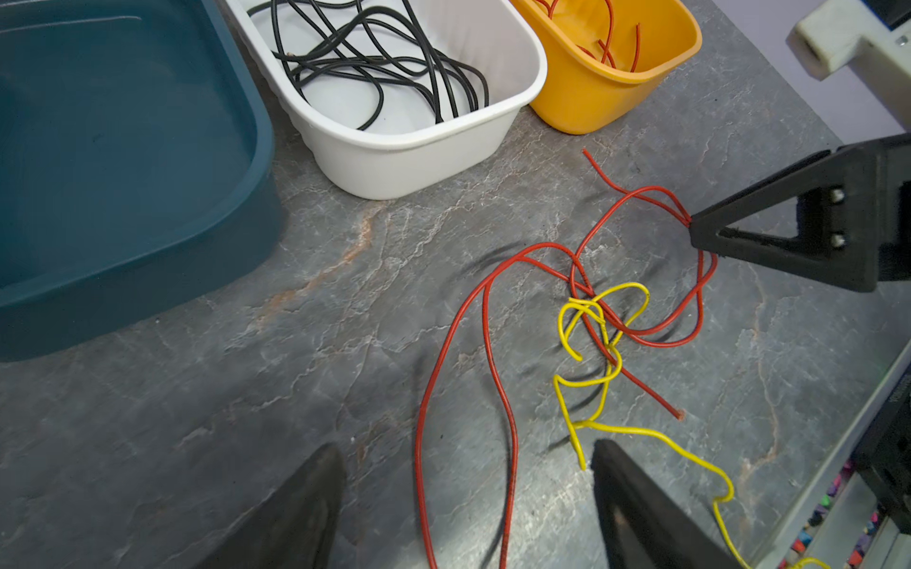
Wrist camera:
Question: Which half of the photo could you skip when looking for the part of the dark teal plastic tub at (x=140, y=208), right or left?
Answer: right

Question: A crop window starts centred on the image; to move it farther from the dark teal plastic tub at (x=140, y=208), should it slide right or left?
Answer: right

